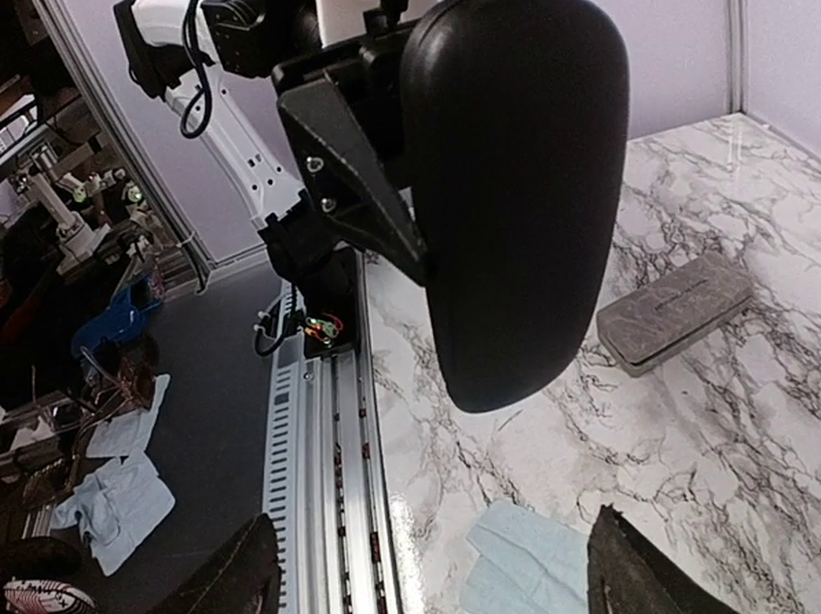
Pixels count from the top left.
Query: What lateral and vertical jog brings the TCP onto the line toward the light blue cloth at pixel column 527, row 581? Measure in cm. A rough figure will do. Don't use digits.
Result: Right by seven centimetres; down by twenty-three centimetres.
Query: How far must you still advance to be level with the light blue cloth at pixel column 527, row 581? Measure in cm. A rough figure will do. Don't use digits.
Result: Twelve centimetres.
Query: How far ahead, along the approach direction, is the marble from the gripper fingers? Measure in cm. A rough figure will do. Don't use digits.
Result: Seventeen centimetres.
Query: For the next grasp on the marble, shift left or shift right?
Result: Right.
